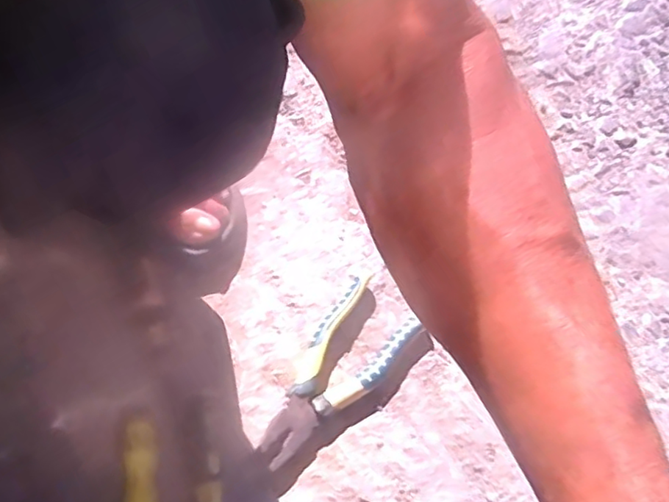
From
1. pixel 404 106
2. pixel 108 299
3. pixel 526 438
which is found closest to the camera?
pixel 526 438

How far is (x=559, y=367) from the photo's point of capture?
0.243m

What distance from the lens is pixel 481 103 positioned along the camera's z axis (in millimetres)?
271

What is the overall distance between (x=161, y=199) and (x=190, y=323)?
0.813 feet

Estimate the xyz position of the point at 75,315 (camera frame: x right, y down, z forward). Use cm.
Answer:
(-23.6, 5.9, 49.5)

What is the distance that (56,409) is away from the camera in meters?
0.463

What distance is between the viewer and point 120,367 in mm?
481

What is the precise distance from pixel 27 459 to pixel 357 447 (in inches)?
10.74

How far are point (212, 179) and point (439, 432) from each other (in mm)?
339

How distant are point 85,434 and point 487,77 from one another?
1.304 ft

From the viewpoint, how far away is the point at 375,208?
29.9 cm

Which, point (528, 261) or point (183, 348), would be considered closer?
point (528, 261)

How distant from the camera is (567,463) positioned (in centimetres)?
23.7

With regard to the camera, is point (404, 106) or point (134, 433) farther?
point (134, 433)

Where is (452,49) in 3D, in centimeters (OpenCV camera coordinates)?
(4.8, -8.8, 27.0)

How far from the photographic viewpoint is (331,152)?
642 millimetres

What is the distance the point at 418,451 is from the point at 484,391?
260mm

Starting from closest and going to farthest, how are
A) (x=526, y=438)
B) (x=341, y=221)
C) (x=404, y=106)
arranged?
1. (x=526, y=438)
2. (x=404, y=106)
3. (x=341, y=221)

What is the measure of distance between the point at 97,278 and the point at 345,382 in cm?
24.2

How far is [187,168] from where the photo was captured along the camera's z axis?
0.936ft

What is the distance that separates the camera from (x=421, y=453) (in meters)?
0.510

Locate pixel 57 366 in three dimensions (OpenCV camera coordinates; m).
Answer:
(-0.243, 0.102, 0.477)

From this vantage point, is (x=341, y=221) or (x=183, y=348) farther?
(x=341, y=221)
